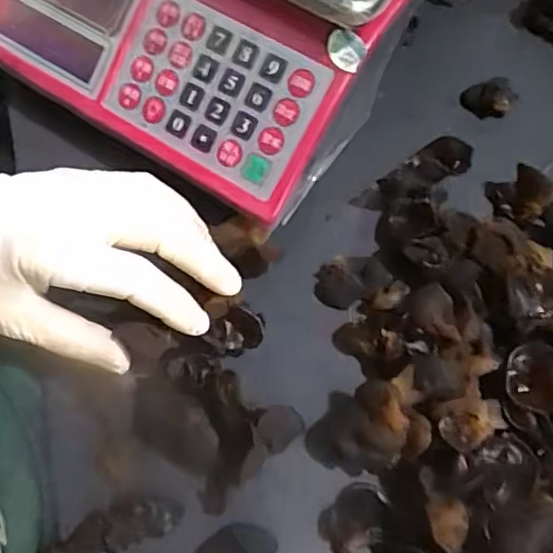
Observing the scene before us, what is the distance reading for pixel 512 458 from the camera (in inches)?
10.44

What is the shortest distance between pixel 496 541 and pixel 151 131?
0.272 m

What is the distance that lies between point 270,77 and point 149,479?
219 millimetres

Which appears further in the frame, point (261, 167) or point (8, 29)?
point (8, 29)

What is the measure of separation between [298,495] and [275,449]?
0.026 meters

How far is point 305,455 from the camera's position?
0.300m

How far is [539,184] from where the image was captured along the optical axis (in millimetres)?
321

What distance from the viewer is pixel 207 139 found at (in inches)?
12.68

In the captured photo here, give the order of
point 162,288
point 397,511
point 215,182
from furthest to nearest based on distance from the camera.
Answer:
point 215,182 → point 397,511 → point 162,288

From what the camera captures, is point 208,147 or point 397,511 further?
point 208,147

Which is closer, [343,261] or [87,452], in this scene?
[87,452]

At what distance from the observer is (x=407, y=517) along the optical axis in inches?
11.32

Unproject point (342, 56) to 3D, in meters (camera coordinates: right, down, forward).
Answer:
(0.034, -0.112, 0.292)

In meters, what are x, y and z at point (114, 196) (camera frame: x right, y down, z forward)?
(-0.077, -0.038, 0.279)

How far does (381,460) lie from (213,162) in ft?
0.595

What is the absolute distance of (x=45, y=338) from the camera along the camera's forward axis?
27.0 cm

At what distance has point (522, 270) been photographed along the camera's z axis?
295mm

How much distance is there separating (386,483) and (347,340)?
7.7 cm

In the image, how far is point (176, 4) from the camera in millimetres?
324

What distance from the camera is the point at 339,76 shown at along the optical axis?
292mm

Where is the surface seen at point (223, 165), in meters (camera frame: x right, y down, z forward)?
(-0.029, -0.062, 0.319)

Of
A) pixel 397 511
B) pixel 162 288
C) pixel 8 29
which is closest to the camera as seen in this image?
pixel 162 288

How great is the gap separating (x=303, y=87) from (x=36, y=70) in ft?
0.555
